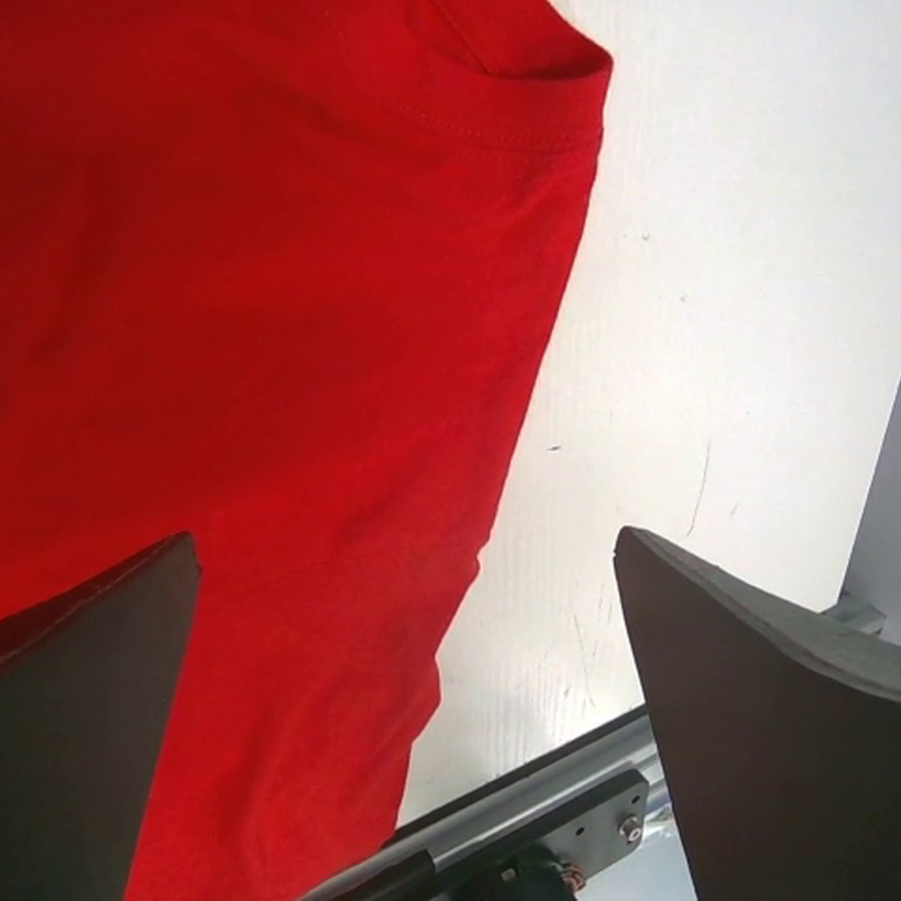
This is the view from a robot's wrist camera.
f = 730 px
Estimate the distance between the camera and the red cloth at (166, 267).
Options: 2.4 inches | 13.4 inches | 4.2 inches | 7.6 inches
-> 7.6 inches
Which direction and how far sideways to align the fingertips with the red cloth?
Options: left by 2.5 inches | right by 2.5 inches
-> left by 2.5 inches
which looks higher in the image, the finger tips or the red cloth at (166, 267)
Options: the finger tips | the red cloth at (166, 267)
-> the red cloth at (166, 267)
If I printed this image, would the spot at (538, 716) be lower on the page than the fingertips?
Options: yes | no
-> yes
